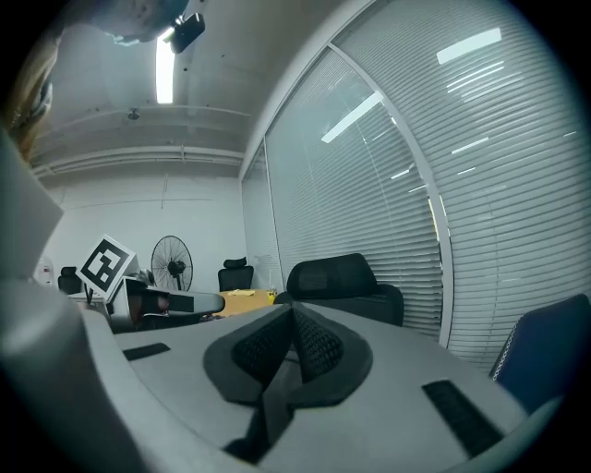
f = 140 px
Hey, which is nearer the camera, the spot at pixel x=342, y=308 or the spot at pixel x=210, y=245? Reply in plain English.
=> Of the spot at pixel x=342, y=308 and the spot at pixel x=210, y=245, the lower depth value goes to the spot at pixel x=342, y=308.
Tell me the distance between the camera and the spot at pixel x=236, y=279. Measure in inches. Round it. Reply in plain English.
=> From where the picture was taken, the spot at pixel x=236, y=279 is about 65 inches away.
need distance the spot at pixel x=236, y=279 to the chair seen at x=339, y=276
Measure in inches. Round it. Reply in plain English.
=> The distance of the spot at pixel x=236, y=279 from the chair seen at x=339, y=276 is about 60 inches.
Is the chair seen at x=339, y=276 out past 40 inches from the camera? Answer yes or no.
=> no
the depth at the spot at pixel x=307, y=217? Measure in inches. Round it. Reply in plain English.
=> The spot at pixel x=307, y=217 appears at a camera distance of 34 inches.
At what distance from the camera does the spot at pixel x=401, y=249 appear? Measure in inches. Round it. Reply in plain English.
=> The spot at pixel x=401, y=249 is at a depth of 17 inches.
